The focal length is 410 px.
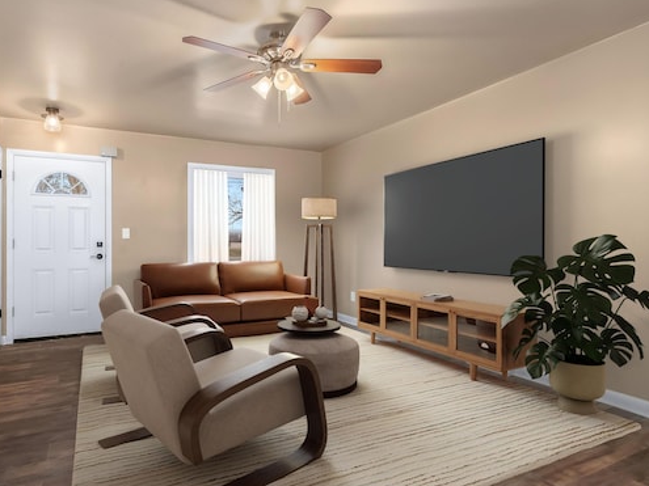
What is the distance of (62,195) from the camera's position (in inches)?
179

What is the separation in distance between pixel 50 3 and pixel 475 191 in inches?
133

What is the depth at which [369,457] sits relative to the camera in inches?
83.2

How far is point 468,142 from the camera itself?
4.01 metres

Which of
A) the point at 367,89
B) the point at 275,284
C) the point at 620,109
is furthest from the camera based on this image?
the point at 275,284

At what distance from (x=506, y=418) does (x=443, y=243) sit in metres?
1.79

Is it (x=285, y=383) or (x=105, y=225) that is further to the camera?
(x=105, y=225)

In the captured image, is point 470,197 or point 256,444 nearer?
point 256,444

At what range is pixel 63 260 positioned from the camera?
452 centimetres

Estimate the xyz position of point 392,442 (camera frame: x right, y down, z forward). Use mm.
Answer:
(367, 1095, 2295)

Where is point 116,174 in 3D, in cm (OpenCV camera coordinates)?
(-253, -83, 484)

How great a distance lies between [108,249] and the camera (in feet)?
15.6

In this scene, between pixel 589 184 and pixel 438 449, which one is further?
pixel 589 184

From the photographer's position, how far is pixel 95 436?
2.22 meters

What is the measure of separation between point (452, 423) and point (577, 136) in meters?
2.22

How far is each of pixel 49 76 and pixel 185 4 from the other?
169 centimetres

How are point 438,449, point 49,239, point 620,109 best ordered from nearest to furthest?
point 438,449 < point 620,109 < point 49,239

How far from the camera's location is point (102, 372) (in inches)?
131

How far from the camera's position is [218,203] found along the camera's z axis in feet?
17.9

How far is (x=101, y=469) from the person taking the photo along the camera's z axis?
1901 millimetres

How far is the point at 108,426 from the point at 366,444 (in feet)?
5.00

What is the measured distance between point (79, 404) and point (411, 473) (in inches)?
85.9

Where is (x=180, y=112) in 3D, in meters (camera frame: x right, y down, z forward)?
(-1.51, -1.36, 4.22)
